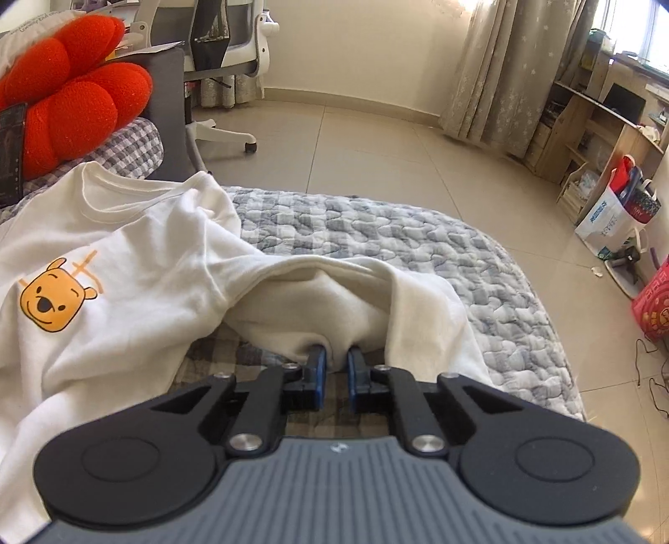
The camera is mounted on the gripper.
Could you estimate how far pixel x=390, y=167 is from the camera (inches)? 53.0 in
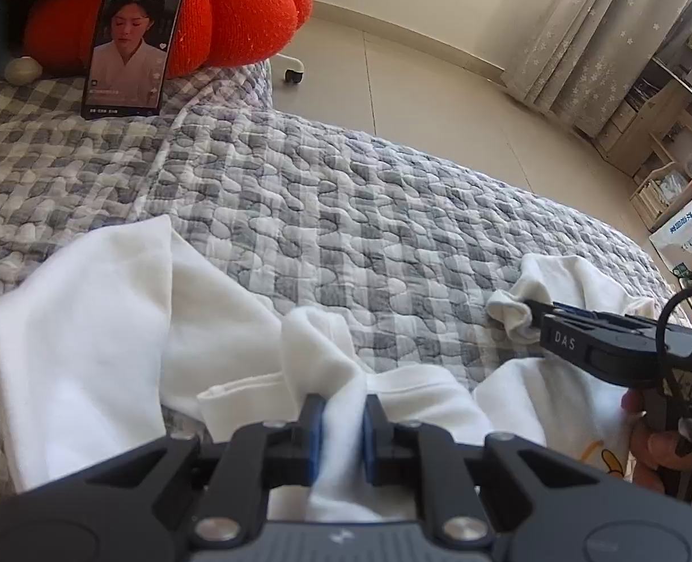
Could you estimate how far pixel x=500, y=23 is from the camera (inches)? 73.1 in
